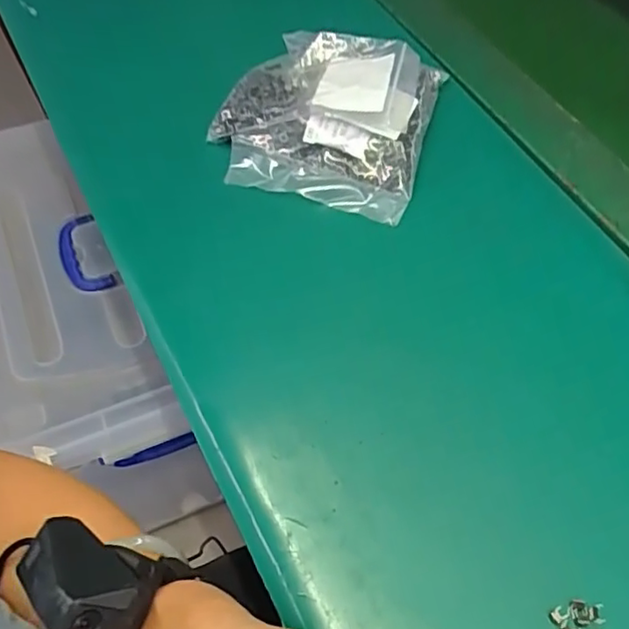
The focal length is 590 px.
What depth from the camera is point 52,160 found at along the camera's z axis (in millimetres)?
989

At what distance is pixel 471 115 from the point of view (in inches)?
19.08

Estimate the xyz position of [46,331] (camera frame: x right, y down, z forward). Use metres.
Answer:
(-0.388, 0.035, 0.937)

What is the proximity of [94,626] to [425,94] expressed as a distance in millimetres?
426

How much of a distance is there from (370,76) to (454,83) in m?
0.093

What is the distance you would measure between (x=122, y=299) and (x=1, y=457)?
55.6 cm

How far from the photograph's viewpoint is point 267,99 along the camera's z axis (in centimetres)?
47.4

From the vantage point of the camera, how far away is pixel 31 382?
79.5cm

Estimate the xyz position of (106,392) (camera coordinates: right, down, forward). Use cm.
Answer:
(-26.4, 10.8, 79.8)

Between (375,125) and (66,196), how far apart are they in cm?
68.0

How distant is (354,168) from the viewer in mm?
444

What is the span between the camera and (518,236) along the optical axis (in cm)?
44.2

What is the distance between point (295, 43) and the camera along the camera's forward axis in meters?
0.514

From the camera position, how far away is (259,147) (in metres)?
0.457

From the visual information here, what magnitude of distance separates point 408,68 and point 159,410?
1.596 ft

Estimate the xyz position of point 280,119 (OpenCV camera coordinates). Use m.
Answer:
(-0.021, -0.132, 0.455)

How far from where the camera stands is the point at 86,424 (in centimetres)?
73.4

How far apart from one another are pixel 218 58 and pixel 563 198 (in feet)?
2.634
